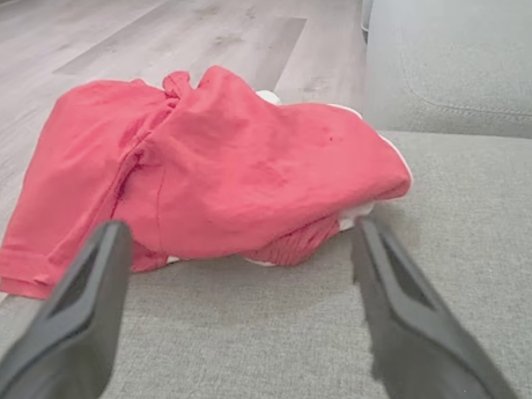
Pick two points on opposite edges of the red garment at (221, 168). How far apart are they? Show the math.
Physical span ≈ 23.6 cm
Opposite edges: (20, 196), (391, 146)
Apparent span = √((391 - 20)² + (196 - 146)²) = 374 px
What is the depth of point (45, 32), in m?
2.286
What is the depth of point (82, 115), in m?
0.367
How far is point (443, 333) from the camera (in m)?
0.076
